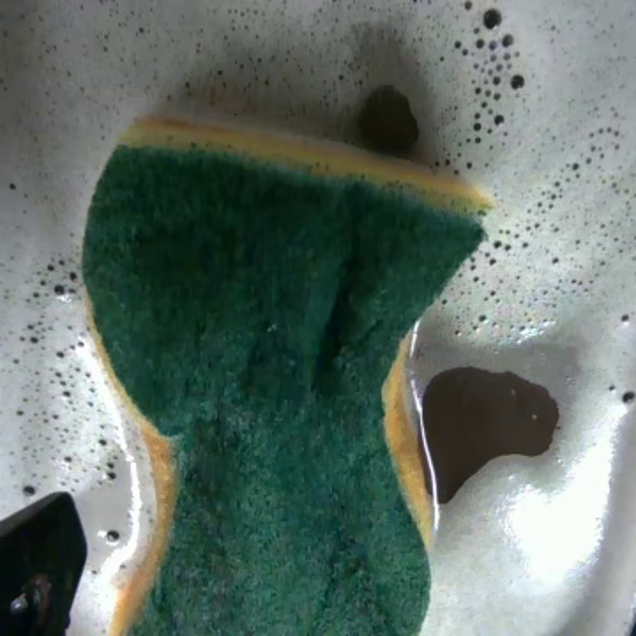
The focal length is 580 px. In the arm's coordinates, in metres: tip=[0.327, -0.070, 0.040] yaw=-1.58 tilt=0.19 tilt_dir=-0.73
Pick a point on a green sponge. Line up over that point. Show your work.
Green sponge: pixel (272, 354)
Going straight down, the gripper lands at: (354, 469)
Offset right in the picture ≈ -0.014 m
Offset up in the picture ≈ 0.025 m
Picture right, in the arm's axes = (cos(yaw), sin(yaw)) = (cos(-1.58), sin(-1.58)) = (-0.009, -1.000)
Picture up, in the arm's axes = (-sin(yaw), cos(yaw)) = (1.000, -0.009)
Move = offset right · picture right + offset up · picture up = -0.014 · (-0.009, -1.000) + 0.025 · (1.000, -0.009) = (0.025, 0.014) m
Target = tip + move = (0.327, -0.070) + (0.025, 0.014) = (0.352, -0.056) m
Length of the move = √(0.025² + 0.014²) = 0.029 m
Already lined up (within 0.02 m)? 0.029 ≥ 0.02, so no
